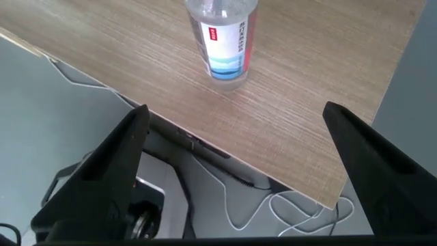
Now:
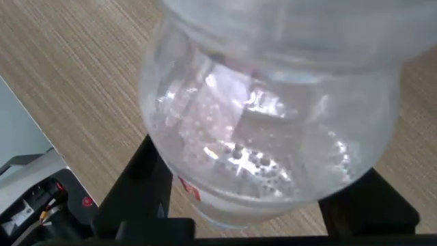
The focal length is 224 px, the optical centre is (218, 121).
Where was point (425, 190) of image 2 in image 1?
[344, 39]
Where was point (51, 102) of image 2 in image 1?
[102, 66]
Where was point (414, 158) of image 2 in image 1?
[332, 23]
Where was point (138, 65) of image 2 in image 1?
[146, 26]
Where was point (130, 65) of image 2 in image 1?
[141, 28]
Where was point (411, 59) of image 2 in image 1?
out of view
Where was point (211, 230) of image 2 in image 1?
[225, 100]
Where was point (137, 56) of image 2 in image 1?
[144, 21]
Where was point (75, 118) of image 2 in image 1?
[121, 70]
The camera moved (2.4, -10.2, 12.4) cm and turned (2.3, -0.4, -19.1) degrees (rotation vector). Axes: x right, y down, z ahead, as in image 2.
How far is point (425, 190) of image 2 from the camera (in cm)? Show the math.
Match in image 1: (344, 39)
Lens distortion: small
Corrected for the turn = (344, 39) rotated by (-2.3, 0.4, 19.1) degrees = (363, 94)
Disparity in y = 94 - 190 = -96 px
Pixels from centre = 94 - 121 = -27 px
Depth = (focal length × move down - pixels from centre × move ahead) / disparity = (224 × (-10.2) - (-27) × 12.4) / (-96) = (-2284.8 - (-334.8)) / (-96) = -1950 / (-96) = 20.3 cm
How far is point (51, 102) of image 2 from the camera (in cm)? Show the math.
Match in image 1: (102, 66)
Lens distortion: small
Corrected for the turn = (102, 66) rotated by (-2.3, 0.4, 19.1) degrees = (128, 41)
Disparity in x = 128 - 51 = 77 px
Pixels from centre = 128 - 218 = -90 px
Depth = (focal length × move right - pixels from centre × move ahead) / disparity = (224 × 2.4 - (-90) × 12.4) / 77 = (537.6 - (-1116)) / 77 = 1653.6 / 77 = 21.5 cm
